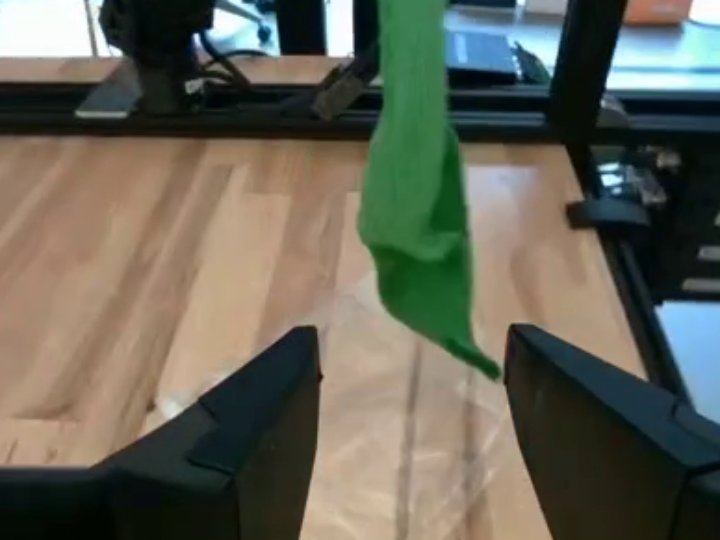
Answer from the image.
the surface at (713, 71) compared to the surface at (507, 422), nearer - The surface at (507, 422).
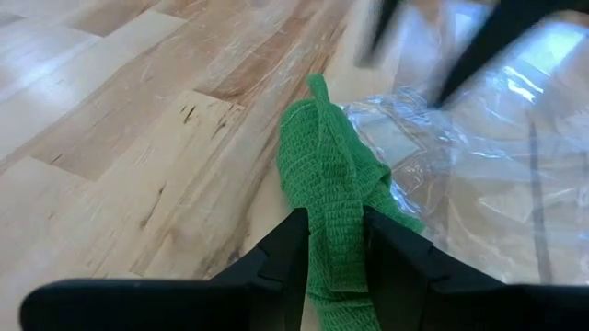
the surface at (258, 272) compared to the surface at (142, 88), nearer - The surface at (258, 272).
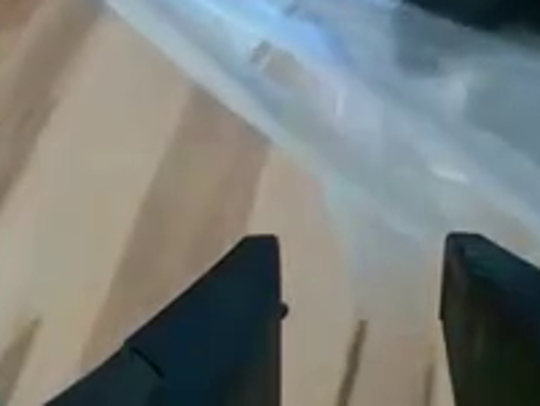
the surface at (525, 334) compared to the surface at (503, 36), nearer - The surface at (525, 334).
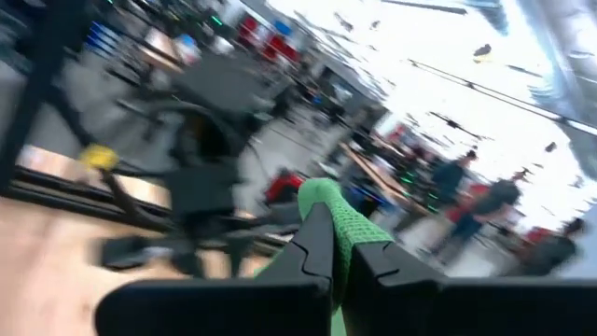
the surface at (97, 26) compared to the surface at (580, 121), nearer - The surface at (97, 26).
